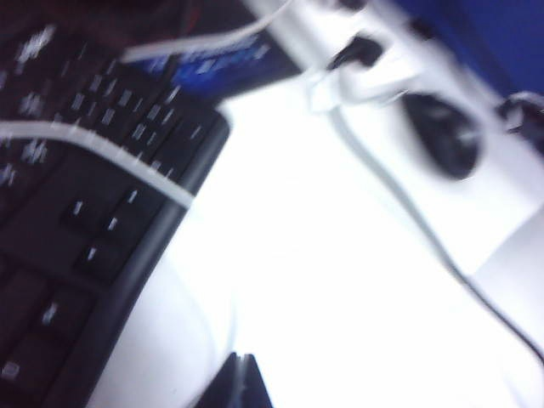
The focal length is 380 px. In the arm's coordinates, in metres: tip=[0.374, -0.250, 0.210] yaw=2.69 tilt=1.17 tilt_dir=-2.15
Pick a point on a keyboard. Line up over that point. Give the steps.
Keyboard: at (86, 229)
Spot straight below the gripper: below the image
Offset right in the image ~ -0.067 m
Offset up in the image ~ 0.081 m
Image right, in the arm's axes = (cos(yaw), sin(yaw)) = (cos(2.69), sin(2.69)) = (-0.900, 0.436)
Image up, in the arm's axes = (-sin(yaw), cos(yaw)) = (-0.436, -0.900)
Move = offset right * image right + offset up * image up = -0.067 * (-0.900, 0.436) + 0.081 * (-0.436, -0.900) = (0.025, -0.102) m
Target = tip + move = (0.374, -0.250) + (0.025, -0.102) = (0.399, -0.352) m
Length of the move = sqrt(0.025**2 + (-0.102)**2) = 0.105 m
Already lined up (within 0.02 m)? 0.105 >= 0.02, so no
